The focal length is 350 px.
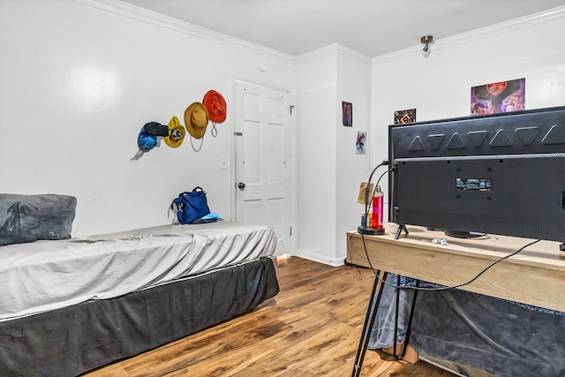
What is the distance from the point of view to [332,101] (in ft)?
13.4

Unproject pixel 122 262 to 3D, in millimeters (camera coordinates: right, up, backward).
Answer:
(-963, -446, -2111)

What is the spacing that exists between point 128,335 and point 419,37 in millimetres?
3862

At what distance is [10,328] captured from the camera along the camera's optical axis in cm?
171

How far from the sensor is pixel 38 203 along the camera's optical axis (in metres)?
2.26

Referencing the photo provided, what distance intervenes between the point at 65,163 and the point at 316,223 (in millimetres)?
2702

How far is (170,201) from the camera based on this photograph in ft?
10.9

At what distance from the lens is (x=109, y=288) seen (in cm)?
206

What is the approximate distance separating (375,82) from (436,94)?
2.70 ft

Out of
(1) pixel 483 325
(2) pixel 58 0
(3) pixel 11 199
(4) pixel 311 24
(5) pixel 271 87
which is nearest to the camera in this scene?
(1) pixel 483 325

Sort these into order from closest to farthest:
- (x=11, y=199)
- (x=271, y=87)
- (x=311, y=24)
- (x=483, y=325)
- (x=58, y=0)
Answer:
(x=483, y=325)
(x=11, y=199)
(x=58, y=0)
(x=311, y=24)
(x=271, y=87)

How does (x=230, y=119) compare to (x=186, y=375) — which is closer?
(x=186, y=375)

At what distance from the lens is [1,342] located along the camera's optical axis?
1688mm

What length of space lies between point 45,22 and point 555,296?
3.43m

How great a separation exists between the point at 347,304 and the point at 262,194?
168 cm

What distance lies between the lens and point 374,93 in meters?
4.51

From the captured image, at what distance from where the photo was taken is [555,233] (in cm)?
109

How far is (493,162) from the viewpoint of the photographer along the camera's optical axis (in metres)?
1.19

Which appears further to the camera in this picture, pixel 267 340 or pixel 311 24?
pixel 311 24

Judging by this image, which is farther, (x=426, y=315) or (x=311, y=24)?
(x=311, y=24)

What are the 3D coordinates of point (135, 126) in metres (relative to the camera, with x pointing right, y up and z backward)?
(-1.30, 0.55, -3.11)

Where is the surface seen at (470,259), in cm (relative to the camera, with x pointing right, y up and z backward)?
(66, -25, -124)

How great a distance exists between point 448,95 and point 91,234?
3.80m
